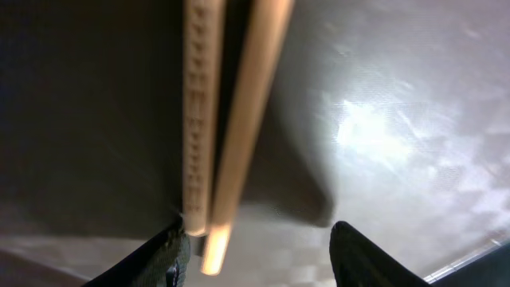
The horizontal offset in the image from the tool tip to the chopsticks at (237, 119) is 0.5 centimetres left.
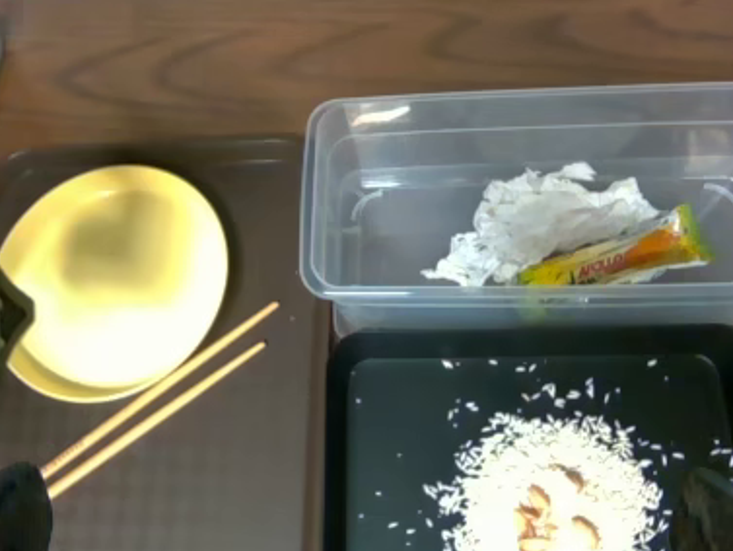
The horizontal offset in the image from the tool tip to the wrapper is 17.4 centimetres right.
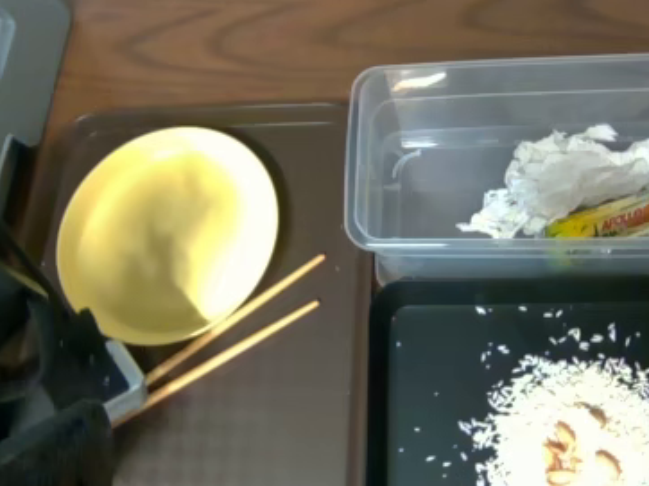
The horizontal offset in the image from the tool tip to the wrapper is 17.5 centimetres right.
